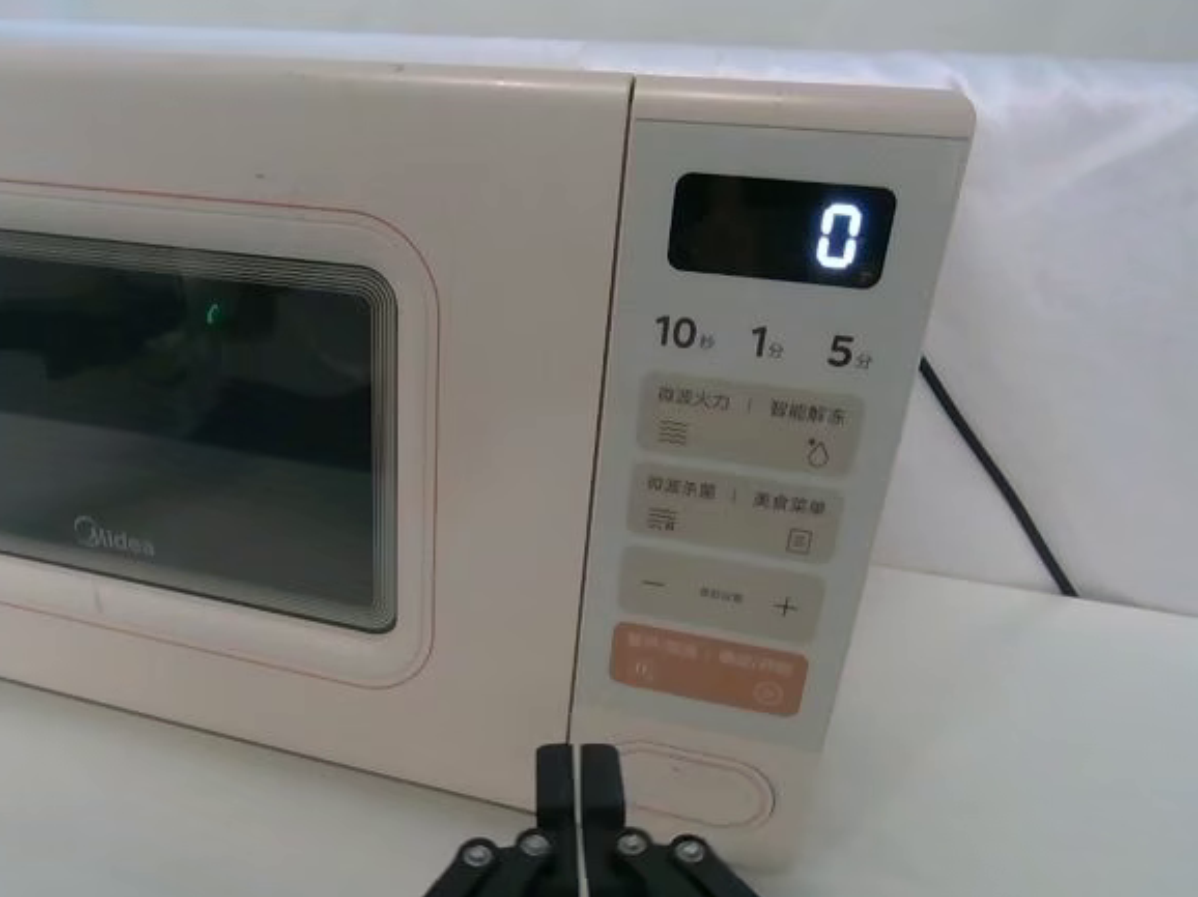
the orange key @ 707,663 estimated length (cm): 5.8
d(the orange key @ 707,663, the button @ 687,779) (cm): 4.6
